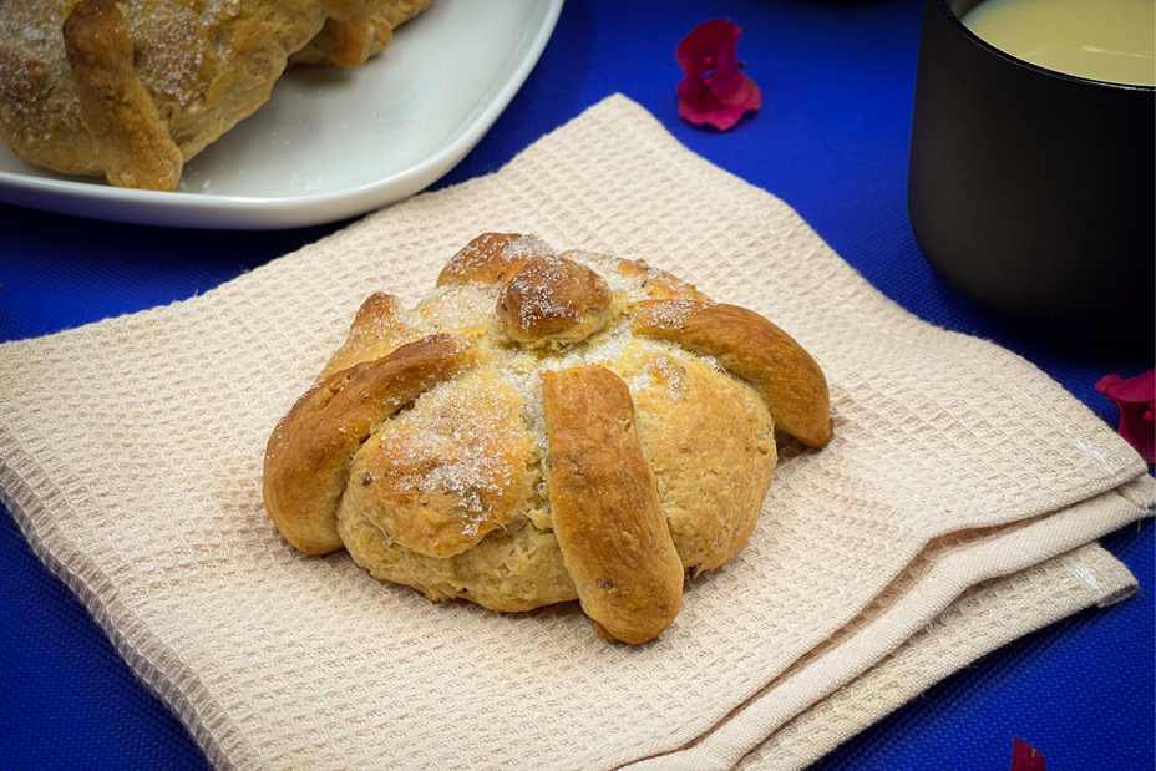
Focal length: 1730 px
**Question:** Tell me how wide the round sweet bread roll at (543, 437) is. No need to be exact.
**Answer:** 5 inches.

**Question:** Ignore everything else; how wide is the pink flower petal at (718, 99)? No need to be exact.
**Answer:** 1 inch.

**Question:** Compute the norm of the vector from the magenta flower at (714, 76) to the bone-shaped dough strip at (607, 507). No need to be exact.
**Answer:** 8 inches.

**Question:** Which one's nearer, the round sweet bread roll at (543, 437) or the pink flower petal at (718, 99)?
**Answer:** The round sweet bread roll.

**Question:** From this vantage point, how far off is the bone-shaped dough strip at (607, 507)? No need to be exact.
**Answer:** 13 inches.

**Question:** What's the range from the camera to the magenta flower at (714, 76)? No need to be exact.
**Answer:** 19 inches.

